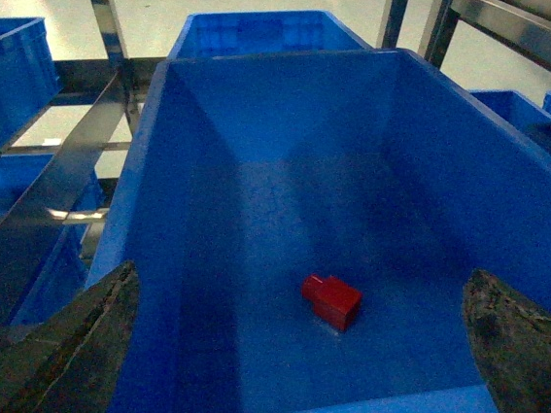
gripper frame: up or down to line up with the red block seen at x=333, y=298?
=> Down
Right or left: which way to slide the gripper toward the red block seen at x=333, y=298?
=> Right
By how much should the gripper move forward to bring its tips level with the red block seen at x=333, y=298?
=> Around 19.7 cm
